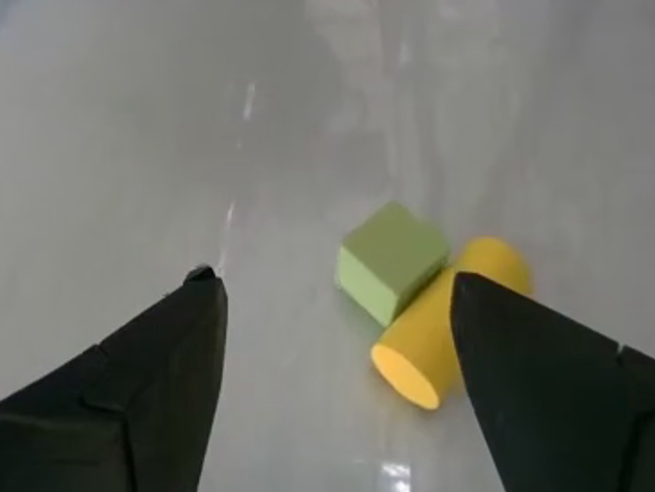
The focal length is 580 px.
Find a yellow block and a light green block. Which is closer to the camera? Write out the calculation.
Yellow block: pixel (413, 352), depth ≈ 19.3 cm
Light green block: pixel (393, 252), depth ≈ 21.4 cm
Depths: 19.3 < 21.4
Answer: yellow block
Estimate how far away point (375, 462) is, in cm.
19.9
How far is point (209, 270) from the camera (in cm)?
23.2
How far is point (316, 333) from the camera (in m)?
0.23
